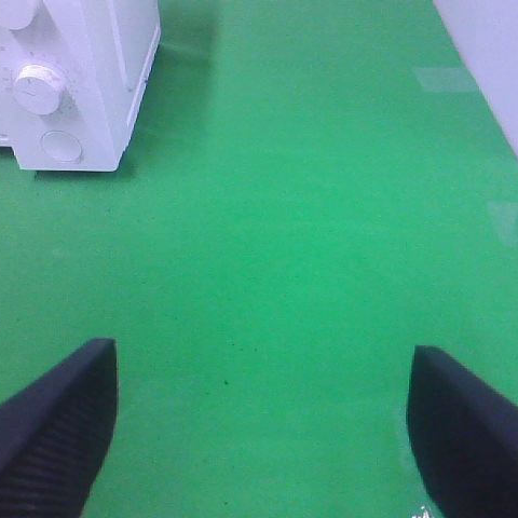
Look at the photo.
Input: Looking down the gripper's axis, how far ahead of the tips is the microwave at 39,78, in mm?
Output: 345mm or so.
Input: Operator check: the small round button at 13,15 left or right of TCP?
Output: Should be left.
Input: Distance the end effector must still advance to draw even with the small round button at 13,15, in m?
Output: 0.323m forward.
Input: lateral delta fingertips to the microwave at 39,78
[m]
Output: Something like 0.172m left.
